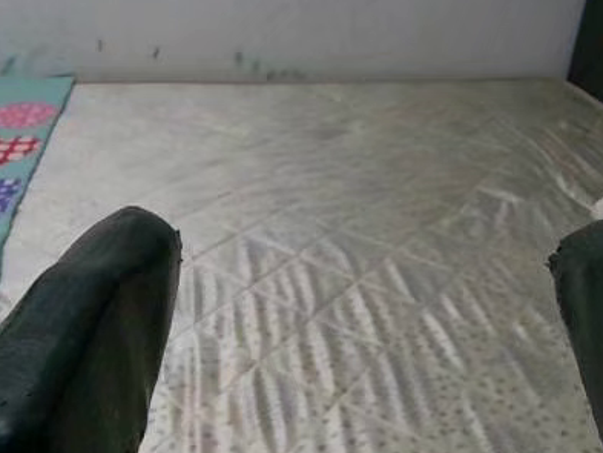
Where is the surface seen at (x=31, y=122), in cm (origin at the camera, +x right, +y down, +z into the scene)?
(-51.7, -20.0, 120.6)

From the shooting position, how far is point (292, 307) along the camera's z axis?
771 millimetres

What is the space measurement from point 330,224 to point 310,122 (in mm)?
407

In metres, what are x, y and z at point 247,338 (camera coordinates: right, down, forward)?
(-0.062, 0.129, 0.721)

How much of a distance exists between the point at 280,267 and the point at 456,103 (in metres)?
0.78

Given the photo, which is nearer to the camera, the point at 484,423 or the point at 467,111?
the point at 484,423

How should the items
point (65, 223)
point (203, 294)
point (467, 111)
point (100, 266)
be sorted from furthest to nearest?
point (467, 111) > point (65, 223) > point (203, 294) > point (100, 266)

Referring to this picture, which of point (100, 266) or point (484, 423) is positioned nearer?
point (100, 266)

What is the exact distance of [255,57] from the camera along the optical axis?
4.848 feet

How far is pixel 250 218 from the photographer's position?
94.9 cm

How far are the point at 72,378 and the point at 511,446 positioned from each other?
62.6 centimetres

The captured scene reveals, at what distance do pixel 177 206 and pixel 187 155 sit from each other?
181mm

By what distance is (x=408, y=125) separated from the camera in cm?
131.1

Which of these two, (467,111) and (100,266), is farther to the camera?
(467,111)

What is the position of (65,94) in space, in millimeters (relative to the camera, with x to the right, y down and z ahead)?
(-500, -279, 1329)

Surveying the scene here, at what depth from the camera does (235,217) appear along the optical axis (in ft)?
3.12

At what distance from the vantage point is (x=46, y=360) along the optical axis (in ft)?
0.20

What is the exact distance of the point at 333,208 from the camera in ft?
3.25

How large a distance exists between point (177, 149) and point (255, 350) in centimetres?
55.1

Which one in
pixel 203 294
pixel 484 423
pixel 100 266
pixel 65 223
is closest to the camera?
pixel 100 266

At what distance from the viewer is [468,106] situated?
141.6 cm

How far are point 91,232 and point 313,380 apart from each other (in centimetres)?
60.5

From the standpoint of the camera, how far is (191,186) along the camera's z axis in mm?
1027
